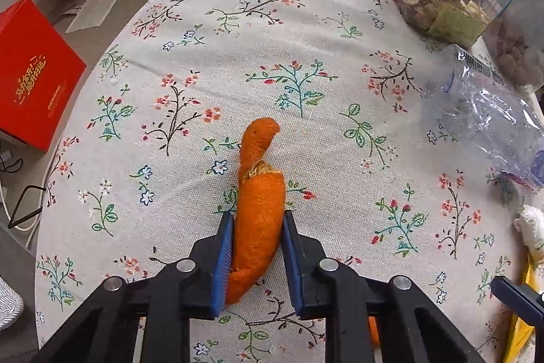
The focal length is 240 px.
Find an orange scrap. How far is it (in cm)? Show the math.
Pixel: (261, 183)
Endpoints: (251, 286), (268, 117)
Size in pixels = sqrt((268 - 251)^2 + (286 - 117)^2) = 170 px
Physical size: about 8.1 cm
Depth = focal length * physical size / size in pixels = 240 * 8.1 / 170 = 11.4 cm
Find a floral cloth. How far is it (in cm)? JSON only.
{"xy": [289, 28], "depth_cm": 15.9}
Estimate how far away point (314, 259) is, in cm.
8.3
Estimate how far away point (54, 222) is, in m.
0.125
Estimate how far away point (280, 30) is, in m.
0.158
